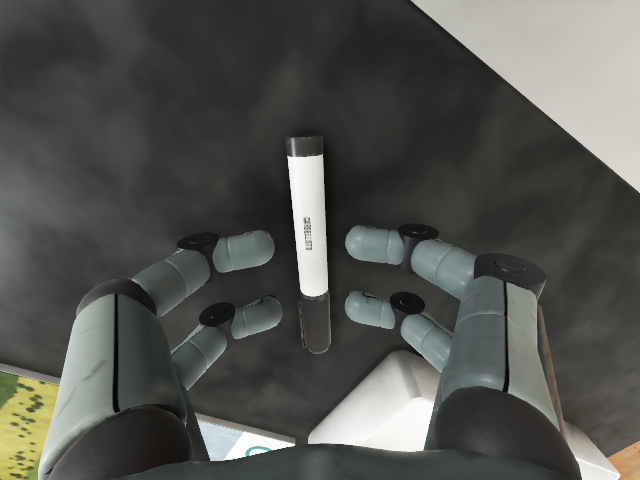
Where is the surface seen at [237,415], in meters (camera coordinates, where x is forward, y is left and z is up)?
(0.220, 0.073, -0.155)

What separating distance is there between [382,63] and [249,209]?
9.5 cm

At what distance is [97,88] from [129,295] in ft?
0.338

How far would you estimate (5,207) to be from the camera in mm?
132

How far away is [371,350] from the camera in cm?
19.1

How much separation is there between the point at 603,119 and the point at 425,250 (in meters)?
0.736

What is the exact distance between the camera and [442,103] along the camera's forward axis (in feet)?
0.391

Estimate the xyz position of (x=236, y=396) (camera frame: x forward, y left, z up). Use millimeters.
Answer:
(208, 70, -131)

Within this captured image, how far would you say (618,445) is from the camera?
271 mm

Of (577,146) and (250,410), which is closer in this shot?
(577,146)

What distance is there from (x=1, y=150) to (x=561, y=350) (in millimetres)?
381

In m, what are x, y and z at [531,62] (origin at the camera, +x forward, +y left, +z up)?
(0.464, -0.396, 0.332)

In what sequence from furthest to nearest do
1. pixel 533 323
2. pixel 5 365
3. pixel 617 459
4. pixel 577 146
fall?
pixel 617 459, pixel 5 365, pixel 577 146, pixel 533 323

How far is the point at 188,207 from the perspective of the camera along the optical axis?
0.136 metres

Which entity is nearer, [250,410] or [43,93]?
[43,93]

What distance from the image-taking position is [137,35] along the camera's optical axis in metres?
0.104

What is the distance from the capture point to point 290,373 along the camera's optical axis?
0.652ft

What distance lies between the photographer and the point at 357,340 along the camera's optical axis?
0.186m

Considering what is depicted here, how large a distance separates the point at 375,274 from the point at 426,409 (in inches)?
6.12

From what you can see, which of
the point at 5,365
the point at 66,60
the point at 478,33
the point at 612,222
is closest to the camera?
the point at 66,60

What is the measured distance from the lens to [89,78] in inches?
4.30

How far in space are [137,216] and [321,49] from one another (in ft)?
0.416

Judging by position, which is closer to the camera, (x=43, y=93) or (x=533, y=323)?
(x=533, y=323)
